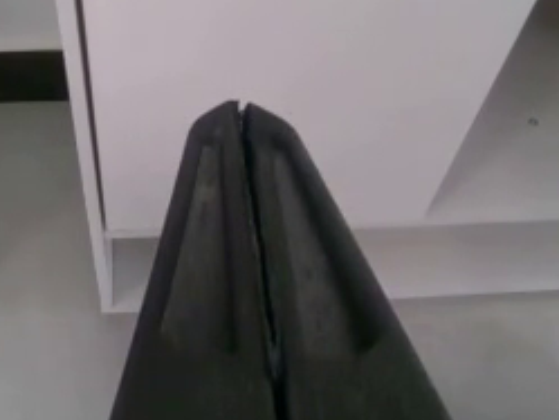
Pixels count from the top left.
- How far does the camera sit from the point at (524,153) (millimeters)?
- 562 mm
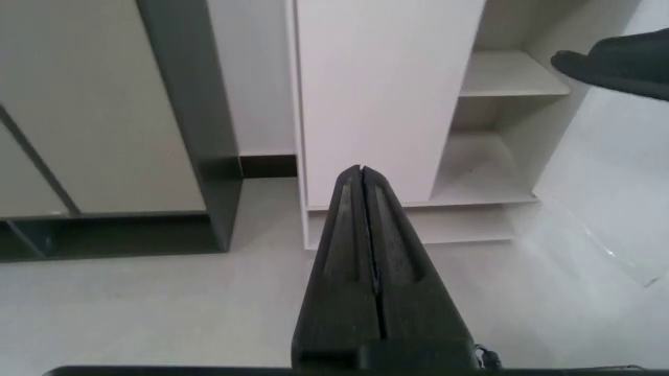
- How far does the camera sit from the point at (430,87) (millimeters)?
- 459 mm
